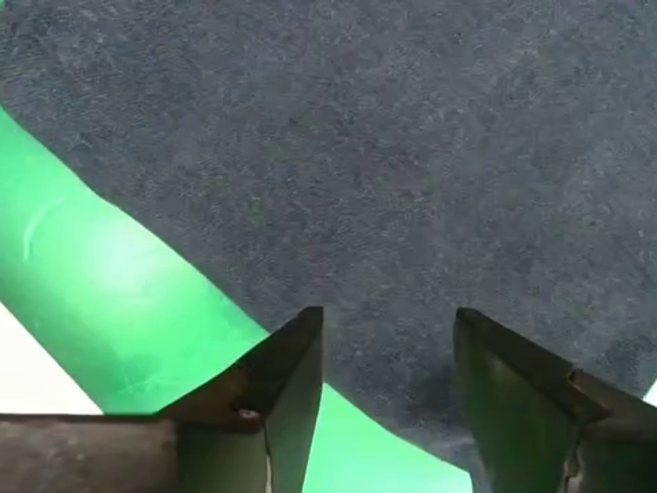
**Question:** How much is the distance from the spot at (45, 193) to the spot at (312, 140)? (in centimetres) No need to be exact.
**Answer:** 9

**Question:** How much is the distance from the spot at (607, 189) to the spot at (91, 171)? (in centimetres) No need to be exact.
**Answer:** 17

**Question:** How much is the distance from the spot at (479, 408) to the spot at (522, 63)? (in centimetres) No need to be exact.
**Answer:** 12

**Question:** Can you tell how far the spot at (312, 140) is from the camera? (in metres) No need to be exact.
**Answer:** 0.15

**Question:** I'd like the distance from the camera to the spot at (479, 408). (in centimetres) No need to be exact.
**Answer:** 9

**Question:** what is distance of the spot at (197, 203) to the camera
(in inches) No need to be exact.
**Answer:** 6

